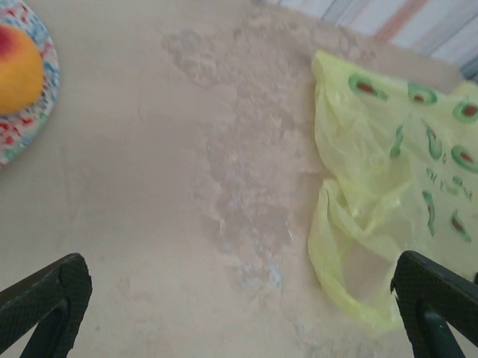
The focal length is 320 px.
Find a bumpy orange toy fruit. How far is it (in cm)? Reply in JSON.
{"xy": [9, 63], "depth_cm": 20.6}
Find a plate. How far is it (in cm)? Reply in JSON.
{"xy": [2, 136], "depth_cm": 22.9}
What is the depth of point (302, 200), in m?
0.33
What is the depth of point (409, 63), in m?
0.60
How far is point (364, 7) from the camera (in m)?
0.53
